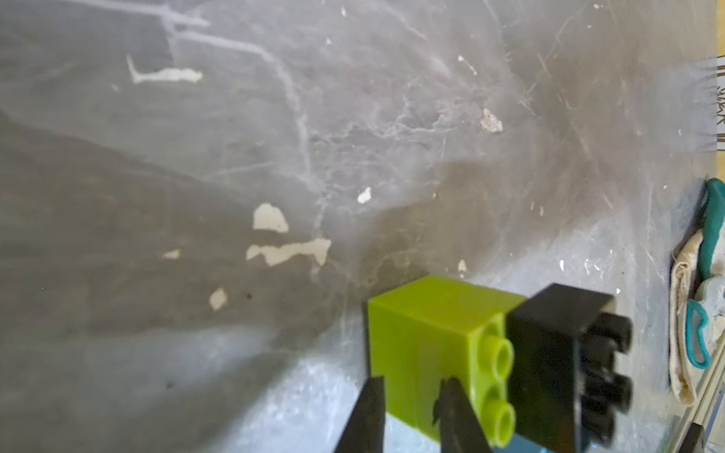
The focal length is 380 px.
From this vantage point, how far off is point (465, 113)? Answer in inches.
5.7 inches
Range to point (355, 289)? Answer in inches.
4.8 inches
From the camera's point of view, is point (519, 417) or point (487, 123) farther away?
point (487, 123)
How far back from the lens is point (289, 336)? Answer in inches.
4.4 inches
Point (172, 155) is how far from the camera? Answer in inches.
3.5 inches
